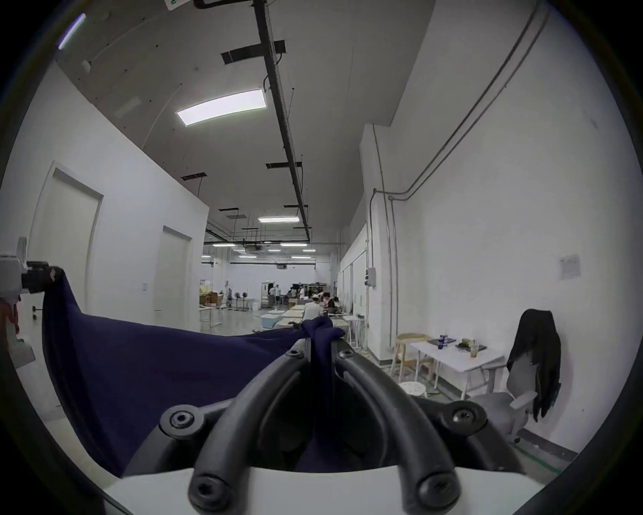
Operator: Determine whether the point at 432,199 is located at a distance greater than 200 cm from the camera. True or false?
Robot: True
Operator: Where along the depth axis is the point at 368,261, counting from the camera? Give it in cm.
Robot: 418.2
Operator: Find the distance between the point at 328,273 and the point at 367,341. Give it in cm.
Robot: 389.4
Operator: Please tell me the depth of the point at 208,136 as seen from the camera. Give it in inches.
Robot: 152.0
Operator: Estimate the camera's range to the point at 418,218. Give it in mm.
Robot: 3129
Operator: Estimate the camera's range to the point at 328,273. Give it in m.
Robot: 7.609
